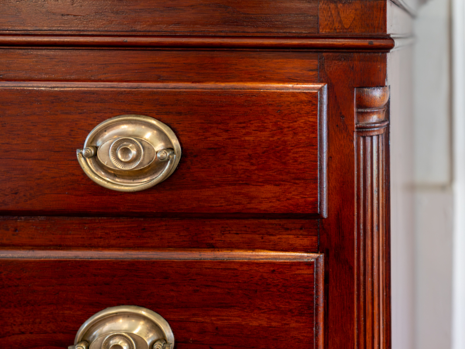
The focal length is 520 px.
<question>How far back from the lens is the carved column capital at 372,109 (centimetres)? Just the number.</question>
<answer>37.0</answer>
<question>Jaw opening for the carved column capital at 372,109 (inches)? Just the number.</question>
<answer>0.9</answer>
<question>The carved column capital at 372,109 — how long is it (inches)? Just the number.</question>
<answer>1.3</answer>
